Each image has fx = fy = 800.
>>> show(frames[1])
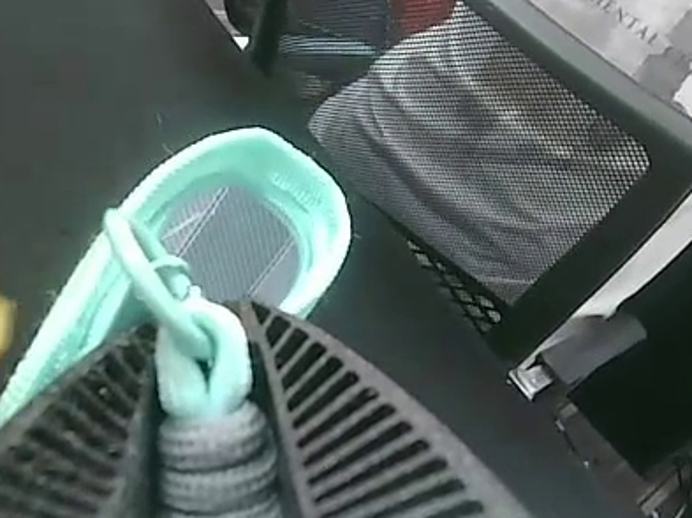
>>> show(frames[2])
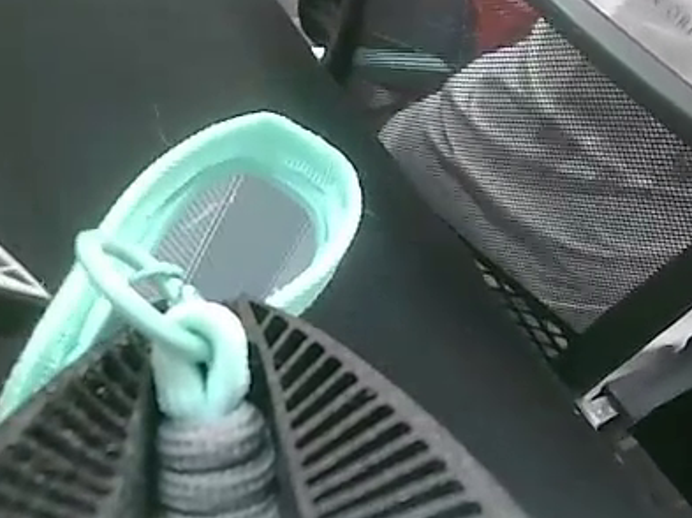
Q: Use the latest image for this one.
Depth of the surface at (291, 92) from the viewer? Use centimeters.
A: 59.3 cm from the camera.
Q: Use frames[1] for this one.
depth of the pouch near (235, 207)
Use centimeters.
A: I'd say 16.3 cm.
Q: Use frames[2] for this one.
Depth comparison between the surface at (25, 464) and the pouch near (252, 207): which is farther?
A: The pouch near (252, 207) is the farther one.
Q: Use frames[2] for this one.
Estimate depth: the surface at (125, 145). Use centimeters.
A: Approximately 46.8 cm.
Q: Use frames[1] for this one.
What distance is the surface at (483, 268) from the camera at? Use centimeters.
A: 72.8 cm, roughly.
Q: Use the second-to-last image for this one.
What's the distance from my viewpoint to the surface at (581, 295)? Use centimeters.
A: 64.9 cm, roughly.
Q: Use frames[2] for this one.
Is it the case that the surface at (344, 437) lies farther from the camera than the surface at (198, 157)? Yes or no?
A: no
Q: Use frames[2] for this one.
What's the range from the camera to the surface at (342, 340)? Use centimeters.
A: About 45.8 cm from the camera.
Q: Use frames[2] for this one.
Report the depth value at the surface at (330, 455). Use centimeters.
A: Approximately 9.6 cm.
